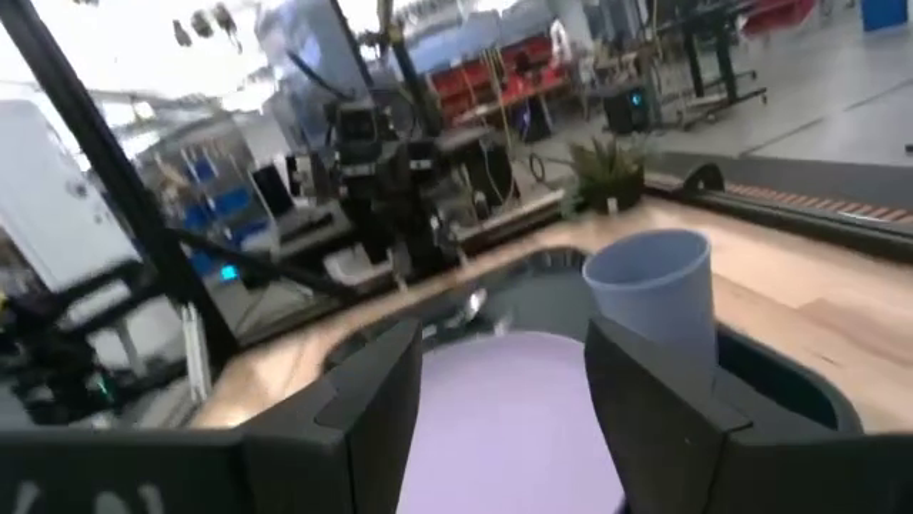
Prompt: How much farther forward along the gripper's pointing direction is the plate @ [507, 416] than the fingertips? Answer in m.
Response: 0.226 meters.

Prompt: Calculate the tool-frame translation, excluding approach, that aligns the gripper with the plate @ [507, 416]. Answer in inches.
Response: 1.1 inches to the right / 8.1 inches down.

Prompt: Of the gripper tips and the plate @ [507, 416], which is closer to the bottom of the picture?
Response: The plate @ [507, 416].

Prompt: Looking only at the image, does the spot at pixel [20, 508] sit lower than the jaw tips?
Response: Yes.

